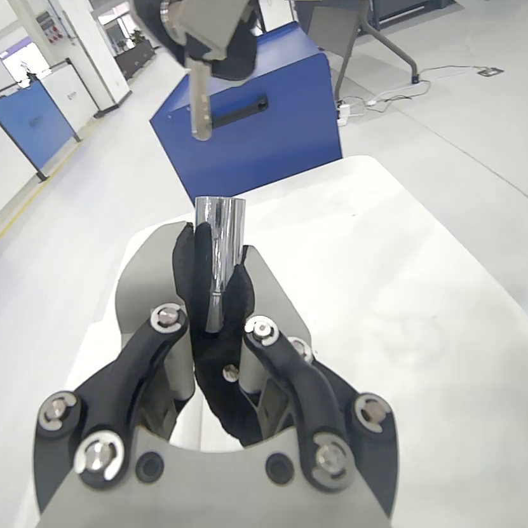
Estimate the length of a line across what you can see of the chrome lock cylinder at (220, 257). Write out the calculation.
Physical size: about 5.0 cm
Opposite edges: (220, 196), (220, 328)
Size in the image = 328 - 196 = 132 px
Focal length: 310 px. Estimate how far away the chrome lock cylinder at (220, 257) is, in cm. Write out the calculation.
Depth = focal length * physical size / size in the image = 310 * 5.0 / 132 = 11.7 cm
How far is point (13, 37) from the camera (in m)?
4.97
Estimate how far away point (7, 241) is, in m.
2.95
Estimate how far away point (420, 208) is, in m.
0.48
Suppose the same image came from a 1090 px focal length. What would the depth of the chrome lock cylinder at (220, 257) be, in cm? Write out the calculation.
Depth = focal length * physical size / size in the image = 1090 * 5.0 / 132 = 41.3 cm
